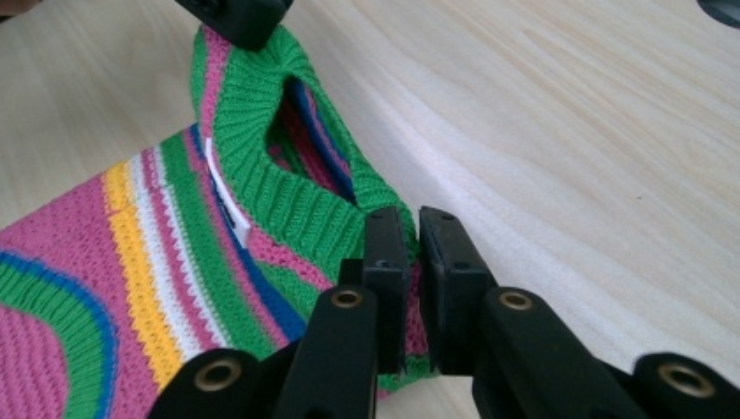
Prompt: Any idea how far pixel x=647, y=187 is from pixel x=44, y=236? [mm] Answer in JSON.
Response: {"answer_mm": 286}

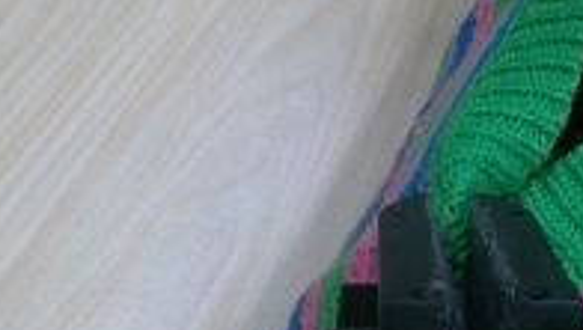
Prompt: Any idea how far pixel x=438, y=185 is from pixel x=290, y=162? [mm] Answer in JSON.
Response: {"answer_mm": 138}

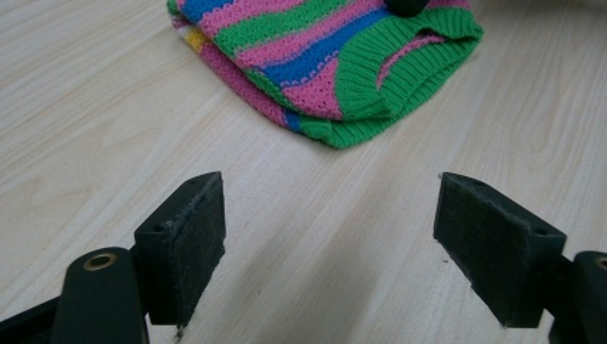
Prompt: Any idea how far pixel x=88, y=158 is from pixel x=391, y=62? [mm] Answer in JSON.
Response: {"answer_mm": 166}

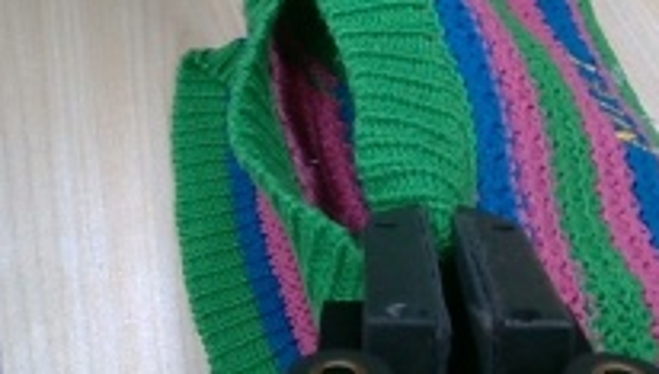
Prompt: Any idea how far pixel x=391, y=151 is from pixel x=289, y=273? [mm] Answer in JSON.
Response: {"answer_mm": 88}

